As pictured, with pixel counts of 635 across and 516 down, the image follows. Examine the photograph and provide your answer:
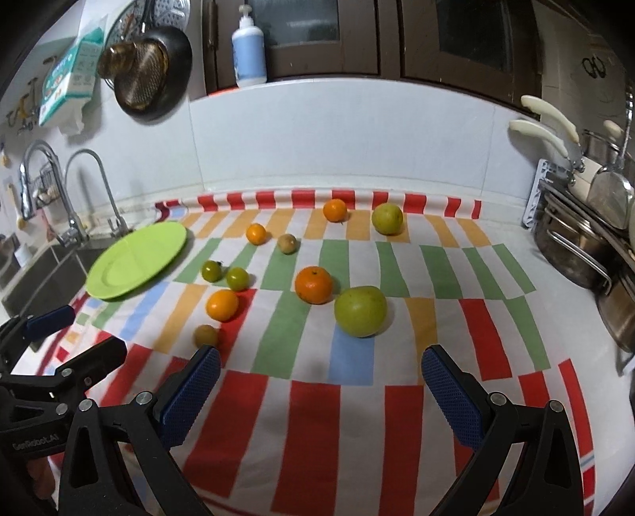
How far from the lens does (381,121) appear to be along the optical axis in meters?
0.36

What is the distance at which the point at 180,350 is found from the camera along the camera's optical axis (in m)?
0.22

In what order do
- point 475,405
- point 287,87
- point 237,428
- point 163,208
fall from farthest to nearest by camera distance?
point 163,208
point 287,87
point 237,428
point 475,405

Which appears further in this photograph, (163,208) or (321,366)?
(163,208)

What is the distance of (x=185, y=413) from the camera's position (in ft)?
0.22

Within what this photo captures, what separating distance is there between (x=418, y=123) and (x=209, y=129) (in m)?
0.39

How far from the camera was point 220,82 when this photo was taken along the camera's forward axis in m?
0.37

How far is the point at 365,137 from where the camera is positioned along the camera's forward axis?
379mm

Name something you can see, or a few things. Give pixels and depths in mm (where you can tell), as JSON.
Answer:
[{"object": "pan", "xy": [147, 68]}, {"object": "white tiled wall", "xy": [337, 139], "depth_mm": 388}, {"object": "striped cloth", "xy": [314, 428], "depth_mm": 162}, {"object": "empty green plate", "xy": [137, 258], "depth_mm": 351}, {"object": "larger orange", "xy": [314, 284], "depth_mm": 251}, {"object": "big green fruit", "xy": [360, 310], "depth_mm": 208}]

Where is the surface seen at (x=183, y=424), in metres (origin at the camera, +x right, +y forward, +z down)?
(-0.049, 0.065, 0.054)

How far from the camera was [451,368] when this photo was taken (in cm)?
8.0

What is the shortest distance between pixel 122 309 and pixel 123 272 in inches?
3.91

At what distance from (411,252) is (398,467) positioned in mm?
279

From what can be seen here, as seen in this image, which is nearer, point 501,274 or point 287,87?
point 501,274

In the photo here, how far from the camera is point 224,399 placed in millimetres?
180

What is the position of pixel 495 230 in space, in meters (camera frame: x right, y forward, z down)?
(0.340, 0.385, -0.084)

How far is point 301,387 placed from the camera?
0.19m

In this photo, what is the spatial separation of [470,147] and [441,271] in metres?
0.27
